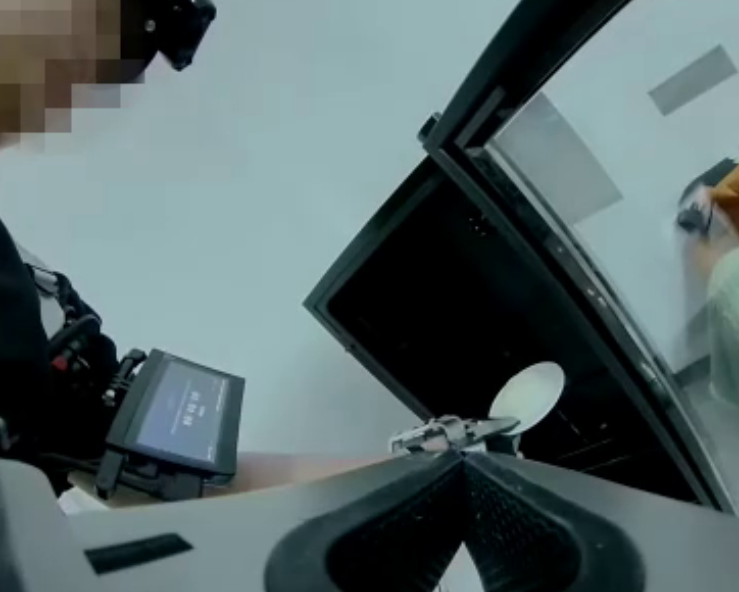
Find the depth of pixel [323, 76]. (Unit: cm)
Depth: 84.1 centimeters.
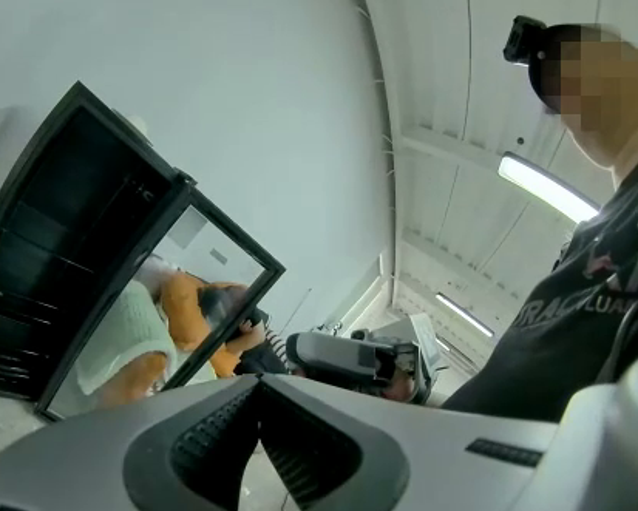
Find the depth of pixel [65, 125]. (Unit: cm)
Depth: 25.7 centimeters.
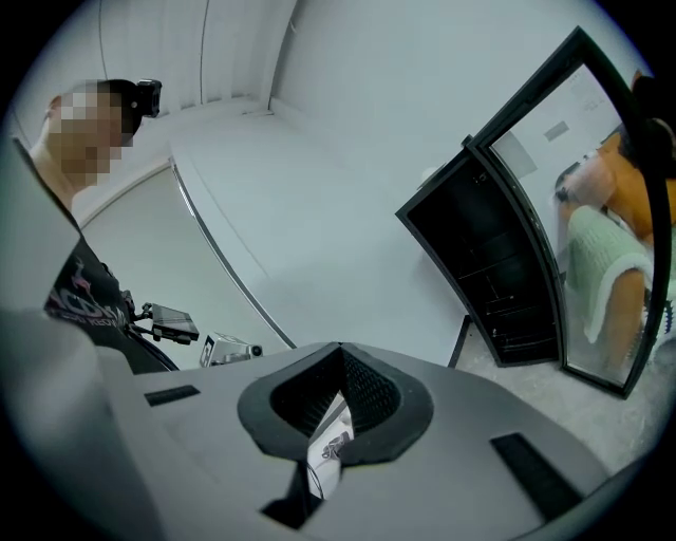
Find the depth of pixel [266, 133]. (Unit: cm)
Depth: 100.6 centimeters.
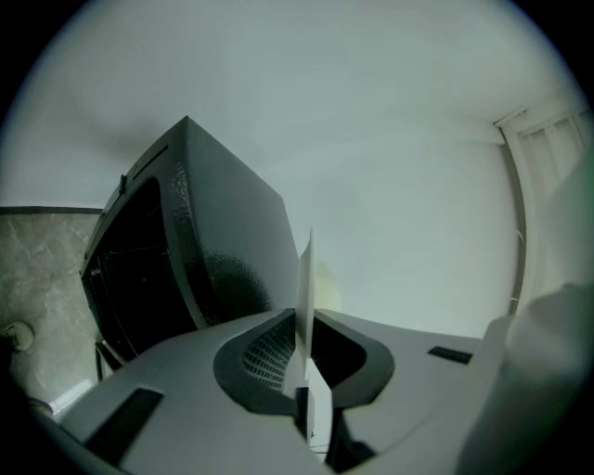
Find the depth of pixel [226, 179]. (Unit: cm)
Depth: 12.5 centimeters.
